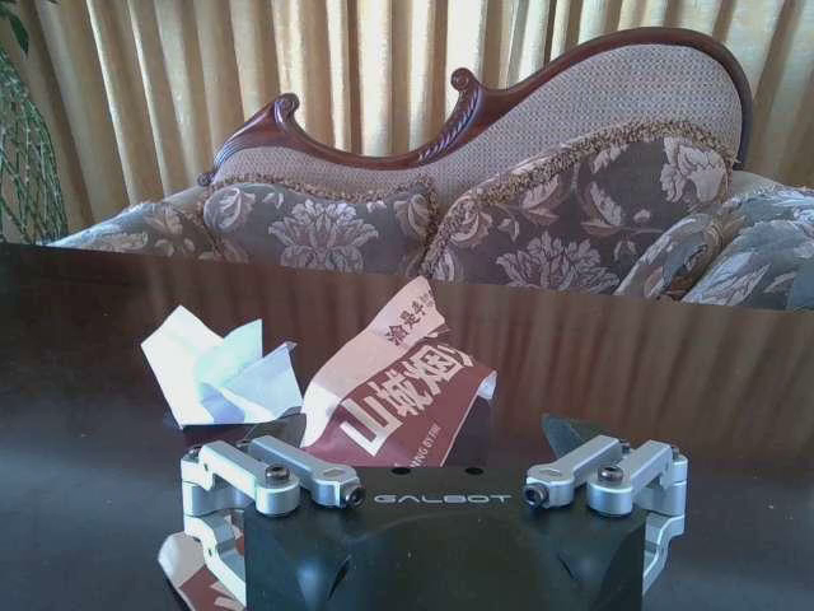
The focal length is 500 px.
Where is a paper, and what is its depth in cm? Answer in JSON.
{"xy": [216, 381], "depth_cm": 27.4}
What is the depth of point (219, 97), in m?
2.179
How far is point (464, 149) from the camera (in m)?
1.530
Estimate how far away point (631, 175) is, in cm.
121.5
